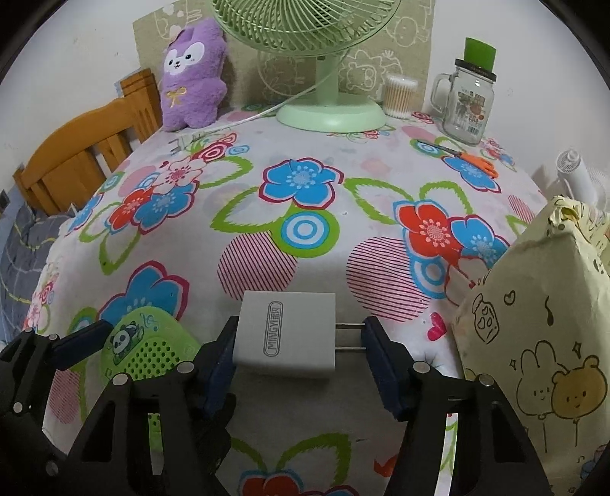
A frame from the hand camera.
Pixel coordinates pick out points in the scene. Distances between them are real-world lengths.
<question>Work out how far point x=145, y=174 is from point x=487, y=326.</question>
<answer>Approx. 14.4 inches</answer>
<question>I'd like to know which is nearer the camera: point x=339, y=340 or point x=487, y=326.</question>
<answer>Point x=487, y=326</answer>
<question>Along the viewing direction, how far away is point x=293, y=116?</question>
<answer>Approx. 11.2 inches</answer>
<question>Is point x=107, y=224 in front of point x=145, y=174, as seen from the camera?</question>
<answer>Yes</answer>
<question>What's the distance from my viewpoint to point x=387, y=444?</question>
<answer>Approx. 3.3 inches</answer>
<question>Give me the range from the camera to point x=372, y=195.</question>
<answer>Approx. 7.4 inches</answer>
